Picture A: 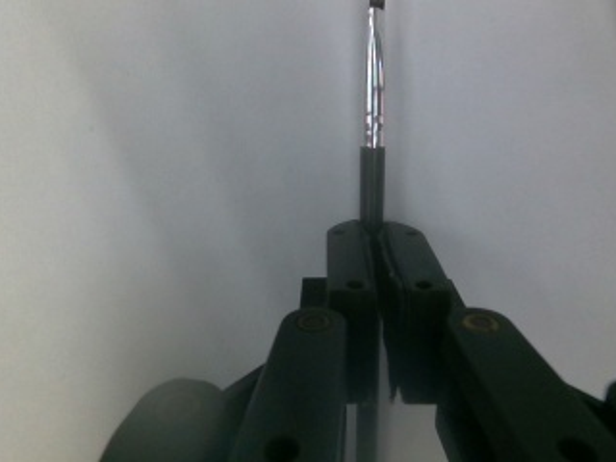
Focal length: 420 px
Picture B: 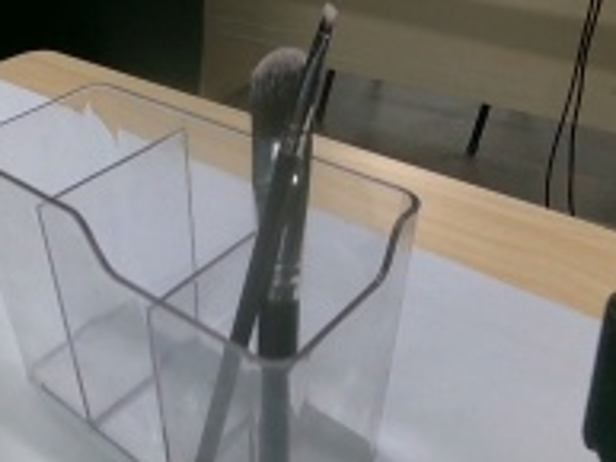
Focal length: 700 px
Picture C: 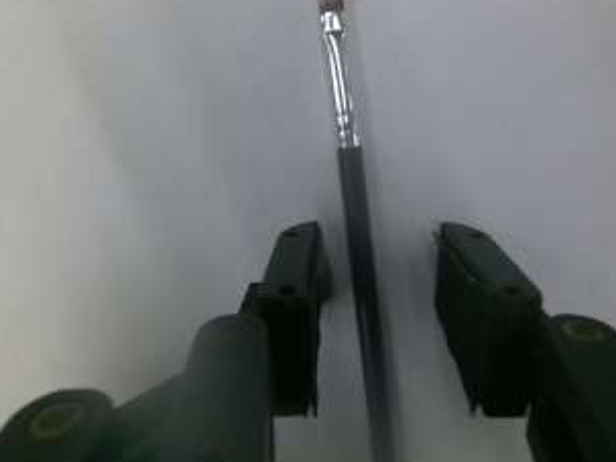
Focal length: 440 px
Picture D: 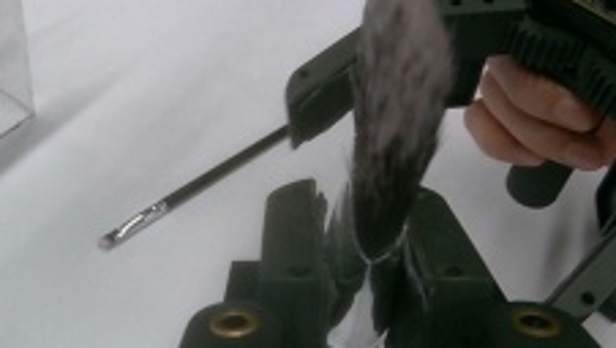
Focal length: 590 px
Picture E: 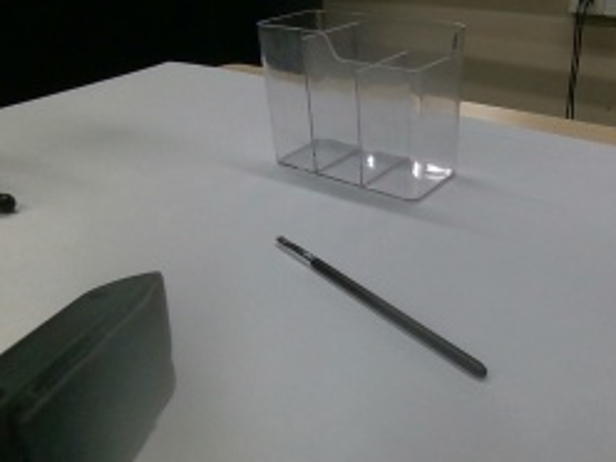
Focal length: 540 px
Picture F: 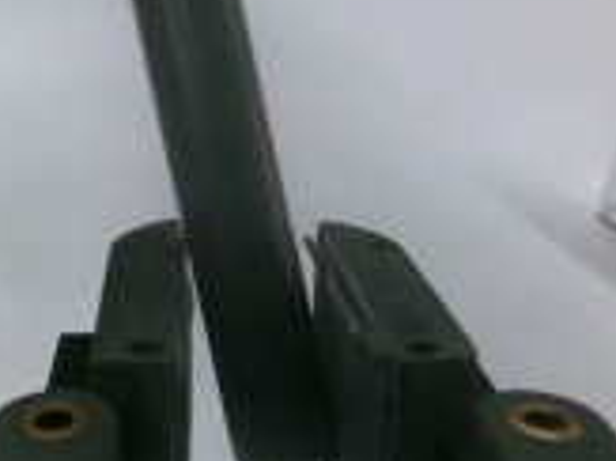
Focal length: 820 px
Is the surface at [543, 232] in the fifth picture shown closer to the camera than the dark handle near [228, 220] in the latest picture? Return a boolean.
false
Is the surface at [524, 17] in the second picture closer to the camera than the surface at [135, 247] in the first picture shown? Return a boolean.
false
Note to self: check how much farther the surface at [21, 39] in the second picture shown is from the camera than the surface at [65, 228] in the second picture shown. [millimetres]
800 mm
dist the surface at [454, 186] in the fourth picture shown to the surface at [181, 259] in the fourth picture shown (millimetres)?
166 mm
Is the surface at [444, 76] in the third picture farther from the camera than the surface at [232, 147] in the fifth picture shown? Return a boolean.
false
